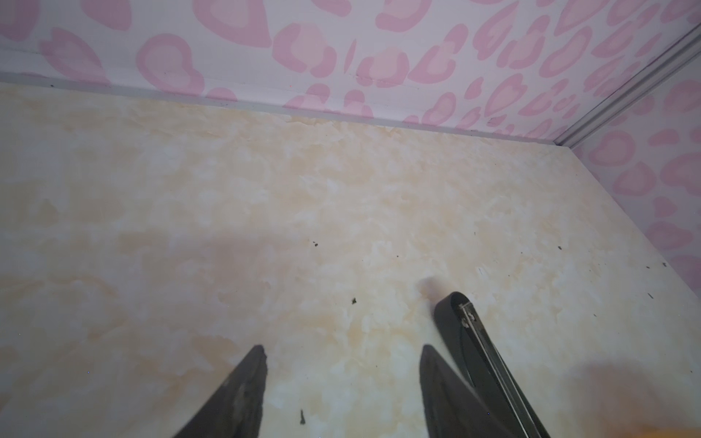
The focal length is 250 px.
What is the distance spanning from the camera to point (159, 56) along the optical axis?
246 mm

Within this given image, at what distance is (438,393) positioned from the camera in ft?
0.247

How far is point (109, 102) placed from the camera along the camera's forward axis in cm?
22.3

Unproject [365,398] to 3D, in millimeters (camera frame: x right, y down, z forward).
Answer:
(17, 120, 174)

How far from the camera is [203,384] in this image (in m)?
0.149

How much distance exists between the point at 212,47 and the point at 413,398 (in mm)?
353

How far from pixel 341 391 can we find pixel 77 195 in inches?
9.08

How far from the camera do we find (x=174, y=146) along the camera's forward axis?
22.3 cm

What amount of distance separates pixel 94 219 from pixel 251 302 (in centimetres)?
12.3

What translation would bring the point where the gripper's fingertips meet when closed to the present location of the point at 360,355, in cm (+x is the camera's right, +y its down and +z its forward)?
(1.5, 4.7, 9.4)

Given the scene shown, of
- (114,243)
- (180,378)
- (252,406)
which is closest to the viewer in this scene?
(252,406)

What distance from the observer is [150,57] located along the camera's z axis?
0.245 metres

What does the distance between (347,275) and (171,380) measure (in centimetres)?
13.5

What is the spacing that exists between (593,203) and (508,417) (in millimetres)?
472

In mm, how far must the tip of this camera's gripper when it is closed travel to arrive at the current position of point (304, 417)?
96

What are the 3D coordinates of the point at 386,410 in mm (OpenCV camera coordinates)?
(33, 128, 175)

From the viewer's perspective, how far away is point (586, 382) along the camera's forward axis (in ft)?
0.808

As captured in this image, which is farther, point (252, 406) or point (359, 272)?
point (359, 272)

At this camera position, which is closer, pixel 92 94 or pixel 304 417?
pixel 304 417

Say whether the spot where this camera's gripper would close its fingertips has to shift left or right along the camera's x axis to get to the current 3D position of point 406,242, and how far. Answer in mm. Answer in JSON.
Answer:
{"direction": "right", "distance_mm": 69}

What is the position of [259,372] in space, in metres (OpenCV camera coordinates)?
(-0.028, 0.050, 0.085)

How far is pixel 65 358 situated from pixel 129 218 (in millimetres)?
86

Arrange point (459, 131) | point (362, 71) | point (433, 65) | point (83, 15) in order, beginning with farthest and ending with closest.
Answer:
point (459, 131)
point (433, 65)
point (362, 71)
point (83, 15)

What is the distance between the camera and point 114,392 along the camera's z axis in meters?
0.135

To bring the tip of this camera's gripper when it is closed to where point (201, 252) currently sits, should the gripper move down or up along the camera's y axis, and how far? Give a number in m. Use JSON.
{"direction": "up", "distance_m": 0.027}

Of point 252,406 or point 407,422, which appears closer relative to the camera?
point 252,406

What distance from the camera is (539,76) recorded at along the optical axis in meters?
0.411
